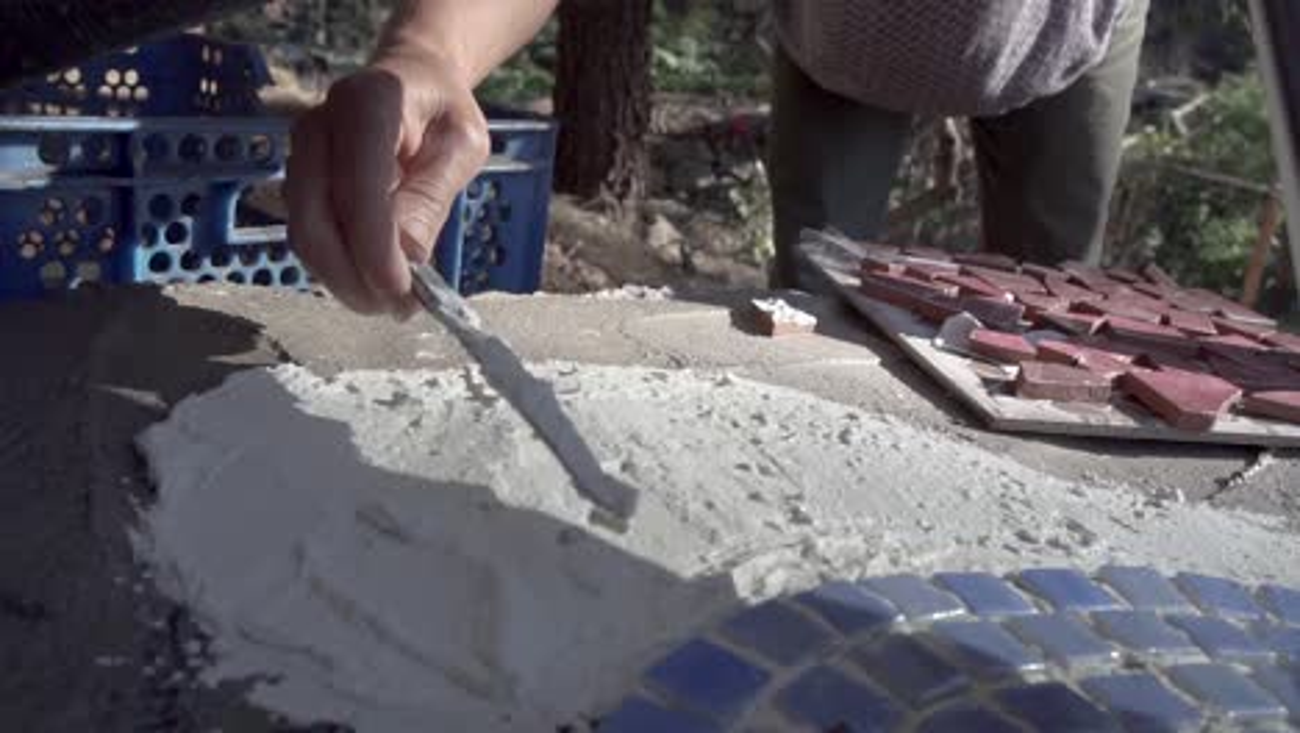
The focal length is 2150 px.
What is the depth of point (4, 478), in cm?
92.5
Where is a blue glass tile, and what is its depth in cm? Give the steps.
Location: (706, 678)
Edges: (645, 673), (762, 687)
Size in the image = sqrt((762 - 645)^2 + (687 - 673)^2) = 118 px
True size ≈ 4.4 cm
Depth = focal length * true size / size in the image = 2150 * 4.4 / 118 = 80.2 cm
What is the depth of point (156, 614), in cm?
84.4
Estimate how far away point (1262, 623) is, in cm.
90.4
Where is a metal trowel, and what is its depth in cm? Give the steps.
Location: (526, 398)
Edges: (415, 265), (626, 528)
Size in the image = sqrt((626 - 415)^2 + (528 - 265)^2) = 337 px
True size ≈ 13.4 cm
Depth = focal length * true size / size in the image = 2150 * 13.4 / 337 = 85.5 cm
